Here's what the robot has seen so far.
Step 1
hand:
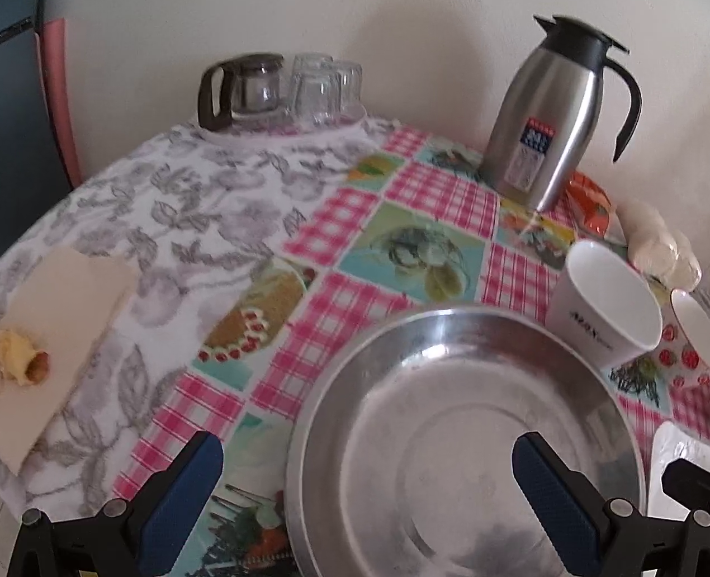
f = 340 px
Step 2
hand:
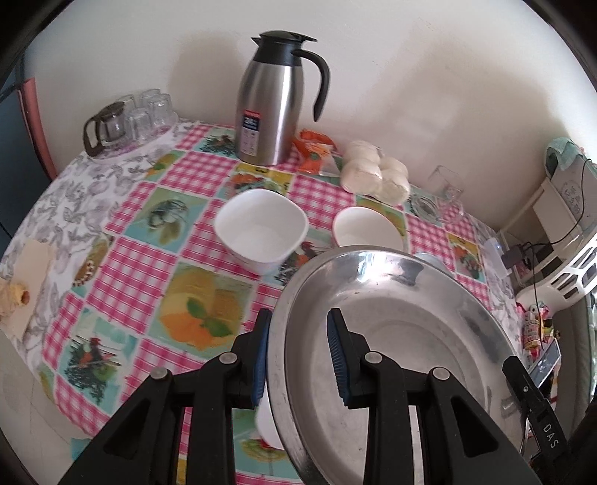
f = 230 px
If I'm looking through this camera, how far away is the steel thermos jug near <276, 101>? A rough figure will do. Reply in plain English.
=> Looks like 33 cm.
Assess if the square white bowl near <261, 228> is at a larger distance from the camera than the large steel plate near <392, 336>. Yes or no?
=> yes
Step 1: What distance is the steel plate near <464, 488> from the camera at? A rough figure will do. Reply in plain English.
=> I'd estimate 17 cm.
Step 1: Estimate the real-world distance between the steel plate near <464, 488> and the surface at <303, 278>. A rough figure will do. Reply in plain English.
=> That's roughly 19 cm.
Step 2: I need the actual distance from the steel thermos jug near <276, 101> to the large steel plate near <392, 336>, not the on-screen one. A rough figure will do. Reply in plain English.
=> Around 39 cm.
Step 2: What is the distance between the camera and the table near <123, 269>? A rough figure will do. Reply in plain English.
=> It's roughly 27 cm from the lens.
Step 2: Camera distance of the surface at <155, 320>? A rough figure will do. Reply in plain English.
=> About 24 cm.
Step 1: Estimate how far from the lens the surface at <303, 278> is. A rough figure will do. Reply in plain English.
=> About 27 cm.
